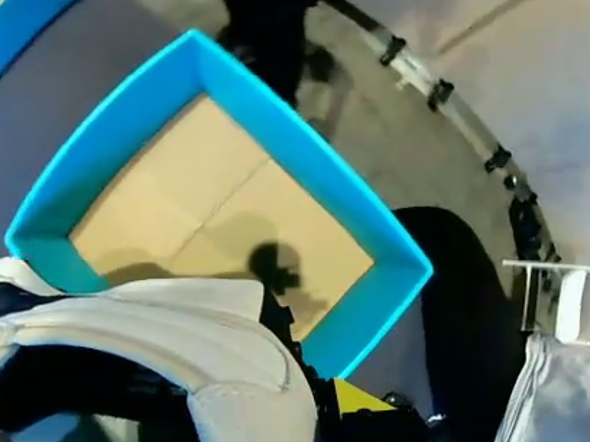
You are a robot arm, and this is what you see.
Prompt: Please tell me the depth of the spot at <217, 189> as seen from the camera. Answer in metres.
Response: About 0.398 metres.

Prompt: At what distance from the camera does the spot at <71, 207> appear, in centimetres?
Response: About 31.6 centimetres.

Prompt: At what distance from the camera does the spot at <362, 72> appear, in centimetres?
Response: About 134.3 centimetres.

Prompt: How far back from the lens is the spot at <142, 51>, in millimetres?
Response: About 390 millimetres.

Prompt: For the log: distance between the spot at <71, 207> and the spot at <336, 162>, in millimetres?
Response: About 328 millimetres.

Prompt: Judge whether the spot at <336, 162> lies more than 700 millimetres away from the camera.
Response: No.

